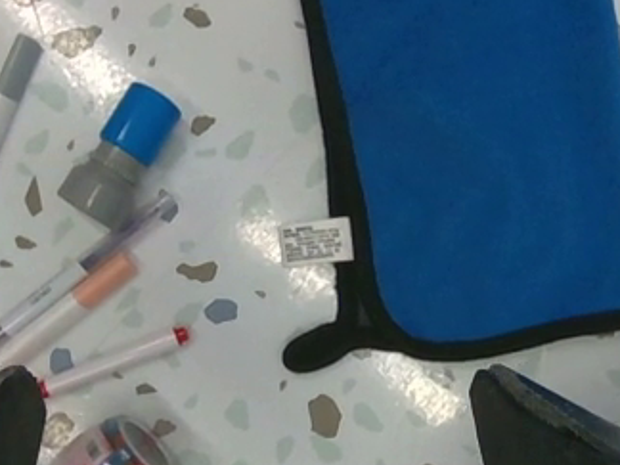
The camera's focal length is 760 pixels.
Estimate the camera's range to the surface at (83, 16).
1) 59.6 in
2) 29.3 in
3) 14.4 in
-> 3
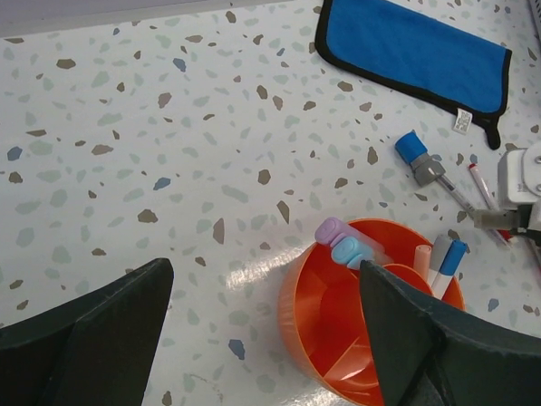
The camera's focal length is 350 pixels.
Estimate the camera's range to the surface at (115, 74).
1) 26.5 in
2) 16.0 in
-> 2
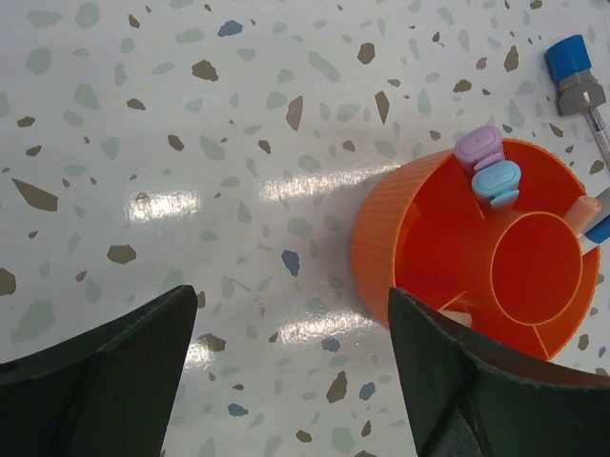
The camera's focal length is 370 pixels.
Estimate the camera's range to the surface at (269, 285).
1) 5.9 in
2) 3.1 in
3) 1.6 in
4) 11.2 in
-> 4
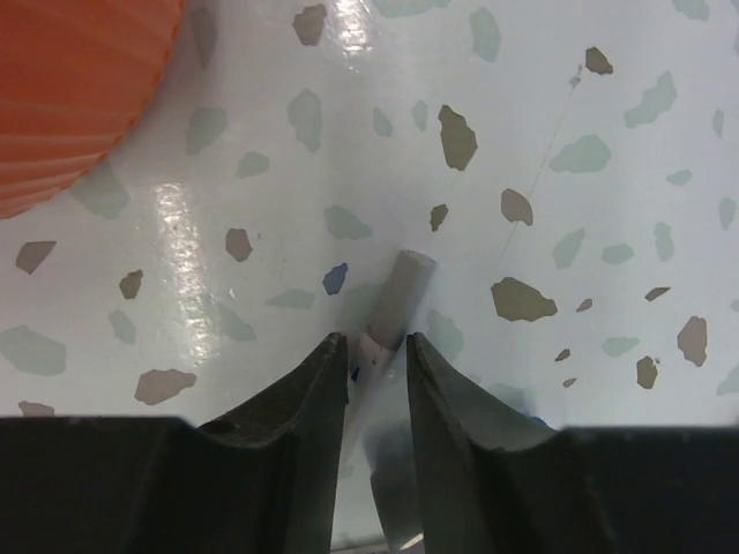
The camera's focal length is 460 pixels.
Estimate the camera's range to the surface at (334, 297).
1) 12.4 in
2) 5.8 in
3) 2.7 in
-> 2
